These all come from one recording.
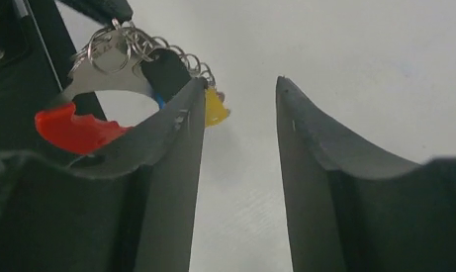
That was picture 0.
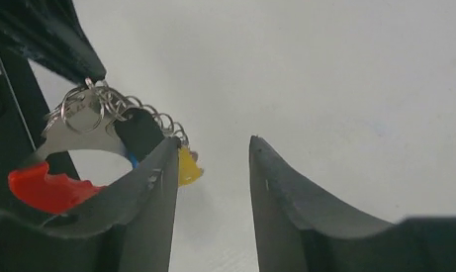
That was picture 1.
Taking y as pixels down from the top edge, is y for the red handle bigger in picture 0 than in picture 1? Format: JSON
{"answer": "no"}
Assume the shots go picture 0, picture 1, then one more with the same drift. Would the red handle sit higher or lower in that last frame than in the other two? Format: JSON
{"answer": "lower"}
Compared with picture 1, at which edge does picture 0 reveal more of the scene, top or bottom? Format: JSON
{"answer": "bottom"}
